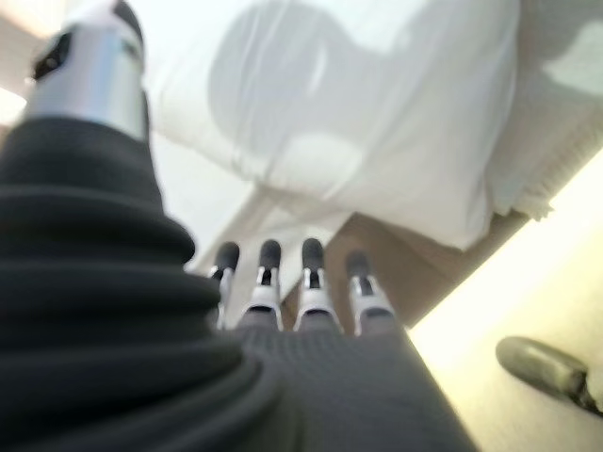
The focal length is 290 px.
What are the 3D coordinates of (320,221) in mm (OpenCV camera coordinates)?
(63, 25, 478)

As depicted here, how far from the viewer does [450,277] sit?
1.371 feet

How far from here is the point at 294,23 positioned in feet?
1.048

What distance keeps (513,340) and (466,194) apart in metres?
0.354

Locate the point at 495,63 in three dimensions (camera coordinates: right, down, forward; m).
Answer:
(0.198, -0.132, 0.284)

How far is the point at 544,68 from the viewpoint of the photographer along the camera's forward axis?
338 millimetres

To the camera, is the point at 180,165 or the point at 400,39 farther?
the point at 180,165

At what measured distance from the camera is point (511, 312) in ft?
1.712

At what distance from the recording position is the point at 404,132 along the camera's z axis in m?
0.293

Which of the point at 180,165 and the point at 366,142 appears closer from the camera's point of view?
the point at 366,142

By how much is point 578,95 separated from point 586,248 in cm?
30.4

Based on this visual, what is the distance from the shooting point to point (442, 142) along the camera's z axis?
294mm

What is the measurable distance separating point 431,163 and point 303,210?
20.1 centimetres

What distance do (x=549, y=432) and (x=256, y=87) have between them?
0.645 meters

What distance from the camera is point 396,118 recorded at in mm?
291

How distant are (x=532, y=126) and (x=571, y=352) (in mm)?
370

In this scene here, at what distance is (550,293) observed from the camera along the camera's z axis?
502 millimetres

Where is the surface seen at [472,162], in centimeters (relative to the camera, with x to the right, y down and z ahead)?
(18.9, -4.3, 30.0)

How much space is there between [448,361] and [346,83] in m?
0.528

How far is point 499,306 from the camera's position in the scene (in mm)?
532

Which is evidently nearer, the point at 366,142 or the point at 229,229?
the point at 366,142
